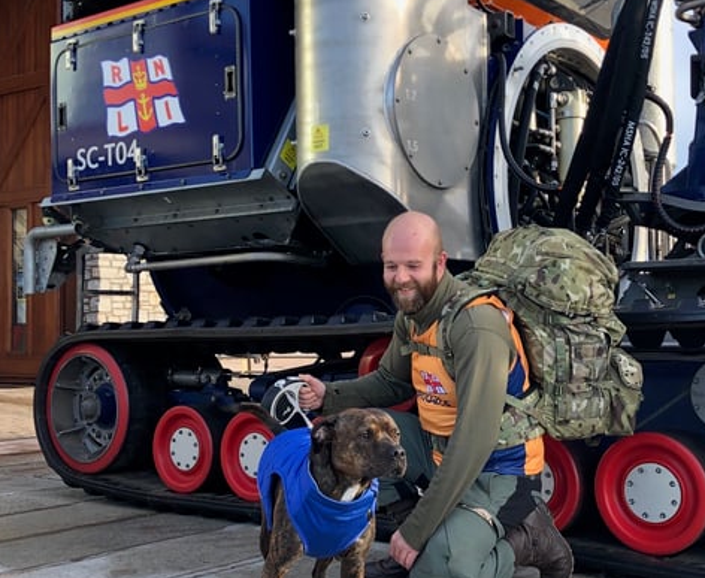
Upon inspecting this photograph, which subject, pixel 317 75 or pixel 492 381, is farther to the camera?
pixel 317 75

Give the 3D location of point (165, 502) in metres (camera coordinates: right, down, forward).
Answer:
(-0.93, 1.06, 5.10)

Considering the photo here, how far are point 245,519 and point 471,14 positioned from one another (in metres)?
2.55

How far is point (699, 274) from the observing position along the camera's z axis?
3.77 m

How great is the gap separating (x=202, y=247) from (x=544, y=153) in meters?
1.79

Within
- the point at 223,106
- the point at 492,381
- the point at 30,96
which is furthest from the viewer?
the point at 30,96

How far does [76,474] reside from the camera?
559 cm

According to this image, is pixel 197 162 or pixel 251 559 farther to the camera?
pixel 197 162

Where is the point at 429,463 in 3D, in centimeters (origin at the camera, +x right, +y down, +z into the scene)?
(28, 64, 373)

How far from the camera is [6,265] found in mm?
14164

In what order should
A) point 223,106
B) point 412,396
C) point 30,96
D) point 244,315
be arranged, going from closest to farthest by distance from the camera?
point 412,396, point 223,106, point 244,315, point 30,96

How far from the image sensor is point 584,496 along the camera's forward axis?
3.95m

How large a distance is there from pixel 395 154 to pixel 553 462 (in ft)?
4.58

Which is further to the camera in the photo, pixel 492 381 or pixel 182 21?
pixel 182 21

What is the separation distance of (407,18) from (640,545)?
7.52ft

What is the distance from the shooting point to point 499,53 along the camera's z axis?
4.73m

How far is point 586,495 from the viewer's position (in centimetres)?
396

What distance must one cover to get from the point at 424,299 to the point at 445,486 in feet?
2.11

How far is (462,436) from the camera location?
310 centimetres

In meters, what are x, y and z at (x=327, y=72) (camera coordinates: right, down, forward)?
(-0.10, -0.90, 4.22)

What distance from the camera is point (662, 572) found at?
351 cm

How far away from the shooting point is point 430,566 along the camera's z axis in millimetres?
3136

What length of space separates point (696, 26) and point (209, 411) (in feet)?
9.63
